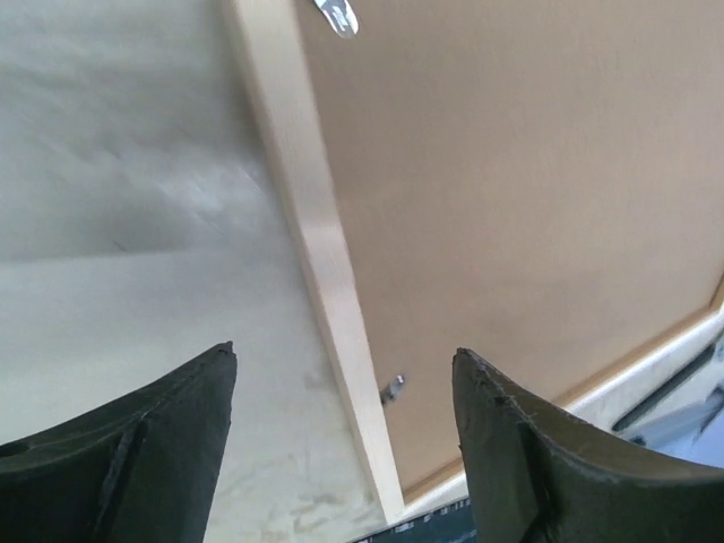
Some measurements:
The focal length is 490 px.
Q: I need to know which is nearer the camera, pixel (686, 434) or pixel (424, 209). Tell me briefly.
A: Pixel (424, 209), I think.
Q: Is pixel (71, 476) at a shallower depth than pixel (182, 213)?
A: yes
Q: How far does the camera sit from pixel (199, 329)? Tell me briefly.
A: 19.0 cm or so.
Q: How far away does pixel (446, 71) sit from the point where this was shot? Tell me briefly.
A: About 16.9 cm from the camera.
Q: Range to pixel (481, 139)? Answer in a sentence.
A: I'd estimate 19.1 cm.
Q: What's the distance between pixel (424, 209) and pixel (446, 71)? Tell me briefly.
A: Around 5.4 cm, point to point.
